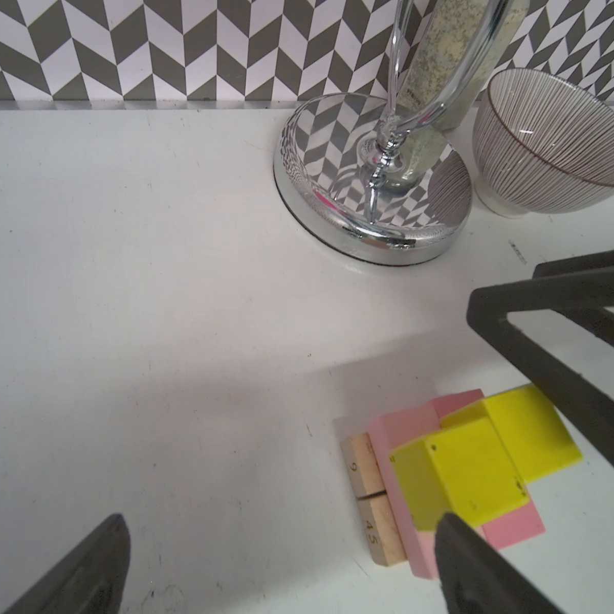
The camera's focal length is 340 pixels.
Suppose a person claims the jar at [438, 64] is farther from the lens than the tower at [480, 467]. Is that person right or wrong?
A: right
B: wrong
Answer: A
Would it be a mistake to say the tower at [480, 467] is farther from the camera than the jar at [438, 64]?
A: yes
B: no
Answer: A
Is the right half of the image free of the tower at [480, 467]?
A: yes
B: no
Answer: B
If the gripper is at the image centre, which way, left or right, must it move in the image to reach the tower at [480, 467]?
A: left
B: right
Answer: B
